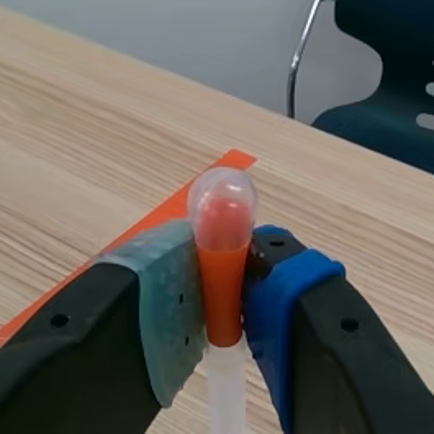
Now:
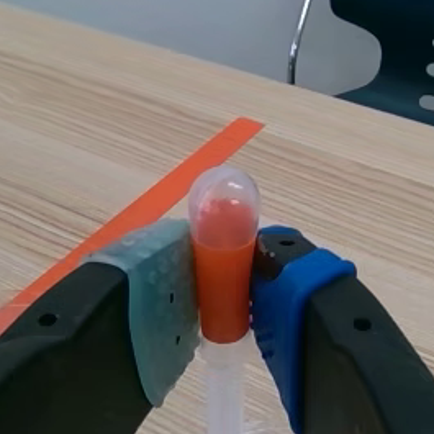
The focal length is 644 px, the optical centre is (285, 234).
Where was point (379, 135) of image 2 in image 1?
[367, 176]
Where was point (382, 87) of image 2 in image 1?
[380, 102]
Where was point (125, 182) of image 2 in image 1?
[115, 213]
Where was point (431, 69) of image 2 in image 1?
[430, 88]
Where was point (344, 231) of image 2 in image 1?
hidden
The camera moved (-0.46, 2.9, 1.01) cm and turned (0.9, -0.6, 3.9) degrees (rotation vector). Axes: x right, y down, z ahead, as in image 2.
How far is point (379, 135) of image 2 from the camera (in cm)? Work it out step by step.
In image 1: (367, 176)
Lens distortion: small
Corrected for the turn = (367, 176) rotated by (-0.9, 0.6, -3.9) degrees = (370, 180)
Shift in y = 180 - 135 = 45 px
Pixels from centre = 180 - 234 = -54 px
Depth = (focal length * move down - pixels from centre * move ahead) / shift = (644 * 2.9 - (-54) * 1.01) / 45 = (1867.6 - (-54.54)) / 45 = 1922.14 / 45 = 42.7 cm
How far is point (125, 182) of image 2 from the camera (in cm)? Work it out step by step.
In image 1: (115, 213)
Lens distortion: small
Corrected for the turn = (115, 213) rotated by (-0.9, 0.6, -3.9) degrees = (122, 235)
Shift in y = 235 - 182 = 53 px
Pixels from centre = 235 - 234 = 1 px
Depth = (focal length * move down - pixels from centre * move ahead) / shift = (644 * 2.9 - 1 * 1.01) / 53 = (1867.6 - 1.01) / 53 = 1866.59 / 53 = 35.2 cm
